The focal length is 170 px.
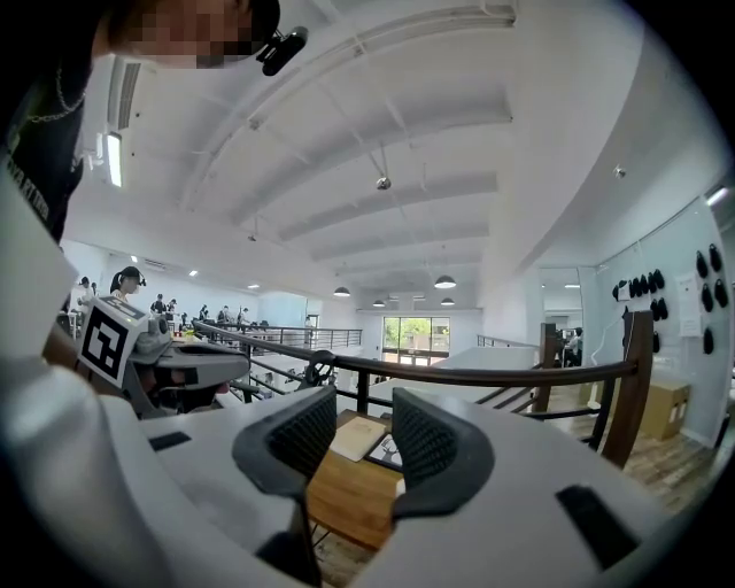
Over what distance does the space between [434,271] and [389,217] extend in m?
3.034

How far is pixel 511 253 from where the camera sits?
2313 mm

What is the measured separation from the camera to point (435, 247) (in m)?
4.757

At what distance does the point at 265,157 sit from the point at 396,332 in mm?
6315

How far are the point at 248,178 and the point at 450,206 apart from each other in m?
3.994

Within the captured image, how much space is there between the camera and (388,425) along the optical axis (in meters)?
0.738

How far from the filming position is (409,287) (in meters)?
6.847

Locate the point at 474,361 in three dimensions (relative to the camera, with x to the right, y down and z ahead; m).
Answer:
(1.365, 0.759, 1.922)

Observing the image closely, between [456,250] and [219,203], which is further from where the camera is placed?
[456,250]

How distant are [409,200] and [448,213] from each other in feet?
3.385

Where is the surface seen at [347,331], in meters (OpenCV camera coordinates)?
(-0.693, 1.109, 6.239)

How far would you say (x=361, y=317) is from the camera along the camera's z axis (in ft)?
21.865

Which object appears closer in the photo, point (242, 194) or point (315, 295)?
point (242, 194)

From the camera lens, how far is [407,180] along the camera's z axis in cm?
271.9

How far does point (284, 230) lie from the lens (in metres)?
4.541

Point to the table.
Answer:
[346,493]

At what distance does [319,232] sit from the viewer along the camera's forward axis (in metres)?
4.570
